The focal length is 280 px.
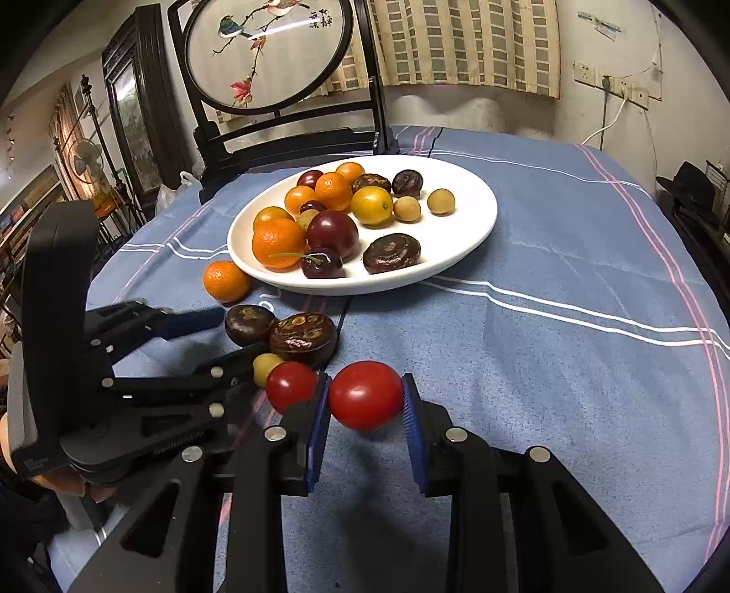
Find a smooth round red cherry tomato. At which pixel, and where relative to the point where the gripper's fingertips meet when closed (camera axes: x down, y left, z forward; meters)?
(366, 395), offset (-0.005, 0.001, -0.029)

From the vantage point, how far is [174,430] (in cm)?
8.7

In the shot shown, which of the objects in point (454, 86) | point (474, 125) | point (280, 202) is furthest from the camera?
point (474, 125)

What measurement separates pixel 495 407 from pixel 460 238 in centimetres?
14.0

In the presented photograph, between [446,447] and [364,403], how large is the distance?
0.037m

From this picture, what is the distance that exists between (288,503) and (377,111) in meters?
0.437

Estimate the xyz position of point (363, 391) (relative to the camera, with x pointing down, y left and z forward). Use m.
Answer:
(0.030, 0.001, 0.101)

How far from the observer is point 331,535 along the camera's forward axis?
3.98 inches

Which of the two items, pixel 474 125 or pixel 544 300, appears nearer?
pixel 544 300

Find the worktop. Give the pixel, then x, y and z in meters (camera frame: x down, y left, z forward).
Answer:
(570,365), at (0.034, -0.127, 0.138)

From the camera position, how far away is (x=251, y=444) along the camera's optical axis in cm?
6.8

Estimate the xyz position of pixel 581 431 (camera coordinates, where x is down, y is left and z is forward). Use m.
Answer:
(0.066, -0.118, 0.110)

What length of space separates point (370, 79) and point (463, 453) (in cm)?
41.6

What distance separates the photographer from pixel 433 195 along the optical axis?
0.248 metres

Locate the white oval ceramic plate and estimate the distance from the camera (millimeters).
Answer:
(475,219), 221 millimeters

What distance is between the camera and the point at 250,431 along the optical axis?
5.73 inches

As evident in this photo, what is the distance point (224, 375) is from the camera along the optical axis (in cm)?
13.3

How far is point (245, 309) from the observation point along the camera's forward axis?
0.585 feet

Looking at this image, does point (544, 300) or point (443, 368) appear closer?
point (443, 368)

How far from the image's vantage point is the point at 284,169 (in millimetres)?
443
